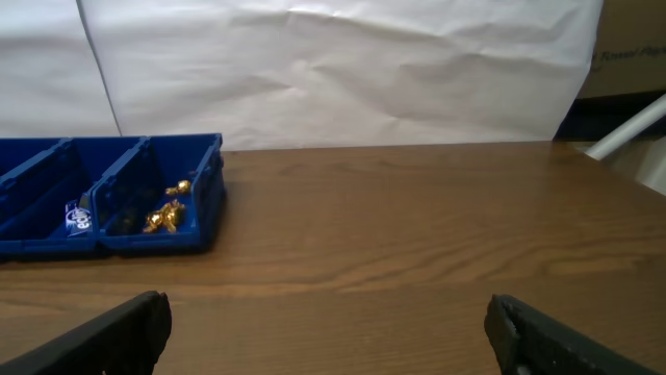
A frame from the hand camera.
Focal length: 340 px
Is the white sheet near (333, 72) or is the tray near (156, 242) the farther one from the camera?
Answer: The white sheet, it's more distant.
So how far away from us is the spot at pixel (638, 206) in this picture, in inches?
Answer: It's about 18.4 inches away.
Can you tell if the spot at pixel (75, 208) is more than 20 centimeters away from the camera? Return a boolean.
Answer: true
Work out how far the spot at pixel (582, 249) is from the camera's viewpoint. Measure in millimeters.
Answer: Roughly 386 millimeters from the viewpoint.
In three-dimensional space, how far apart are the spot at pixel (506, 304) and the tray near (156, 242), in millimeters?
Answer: Around 342 millimeters.
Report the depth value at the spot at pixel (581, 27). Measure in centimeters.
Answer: Somewhere near 54.9 centimeters.
